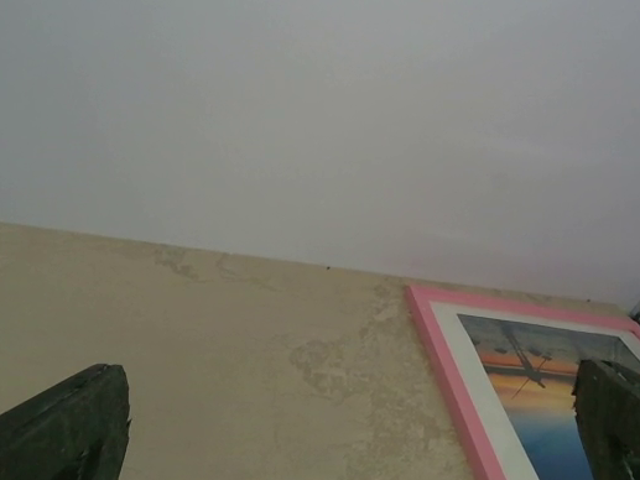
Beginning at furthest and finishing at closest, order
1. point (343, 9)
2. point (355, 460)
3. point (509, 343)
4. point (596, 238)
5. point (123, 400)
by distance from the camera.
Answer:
1. point (596, 238)
2. point (509, 343)
3. point (343, 9)
4. point (355, 460)
5. point (123, 400)

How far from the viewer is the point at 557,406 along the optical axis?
577 millimetres

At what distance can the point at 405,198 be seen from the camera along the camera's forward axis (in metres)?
0.65

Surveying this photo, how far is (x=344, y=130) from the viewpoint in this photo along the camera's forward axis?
581mm

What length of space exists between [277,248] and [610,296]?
0.63 m

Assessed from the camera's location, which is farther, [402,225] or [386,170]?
[402,225]

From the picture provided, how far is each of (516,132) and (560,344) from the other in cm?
31.7

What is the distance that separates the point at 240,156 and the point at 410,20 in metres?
0.25

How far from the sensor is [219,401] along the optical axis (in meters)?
0.46

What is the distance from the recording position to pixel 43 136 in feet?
1.73

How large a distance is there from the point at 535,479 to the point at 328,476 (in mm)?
215

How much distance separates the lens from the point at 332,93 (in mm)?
551

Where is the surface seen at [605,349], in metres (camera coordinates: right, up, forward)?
(0.436, -0.167, 0.717)

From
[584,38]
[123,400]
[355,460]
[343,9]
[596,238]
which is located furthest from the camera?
[596,238]

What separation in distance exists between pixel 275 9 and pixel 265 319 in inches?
13.41

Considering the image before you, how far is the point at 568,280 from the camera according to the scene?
811mm

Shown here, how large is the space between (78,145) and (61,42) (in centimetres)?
11.0

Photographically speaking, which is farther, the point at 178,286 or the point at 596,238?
the point at 596,238

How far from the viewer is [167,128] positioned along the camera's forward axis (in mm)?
544

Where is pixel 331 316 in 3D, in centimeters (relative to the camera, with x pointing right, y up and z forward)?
(1.4, -9.5, 61.0)

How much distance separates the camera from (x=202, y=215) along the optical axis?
0.62m

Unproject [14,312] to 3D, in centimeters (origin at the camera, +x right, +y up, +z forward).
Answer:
(-29.3, -6.9, 48.0)
